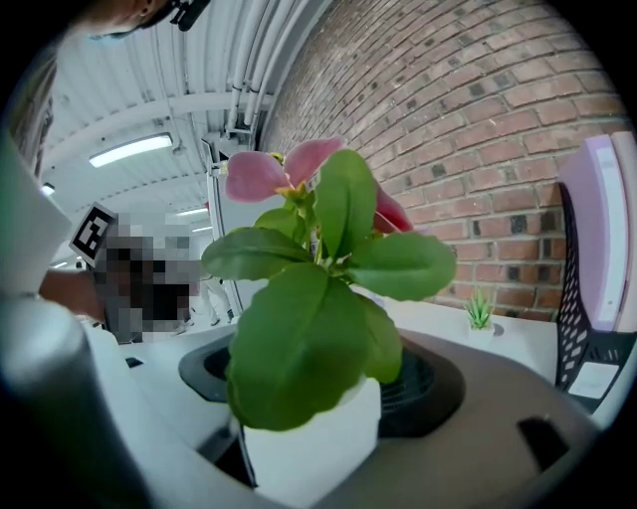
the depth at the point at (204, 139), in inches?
60.5in, roughly.
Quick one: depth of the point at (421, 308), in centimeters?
41.2cm from the camera.
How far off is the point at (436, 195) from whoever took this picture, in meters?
Estimated at 0.359m.
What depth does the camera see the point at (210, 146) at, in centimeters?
It's roughly 165.0cm from the lens.
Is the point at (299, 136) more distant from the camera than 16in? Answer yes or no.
Yes
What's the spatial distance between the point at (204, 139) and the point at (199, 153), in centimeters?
It's about 81.9cm.
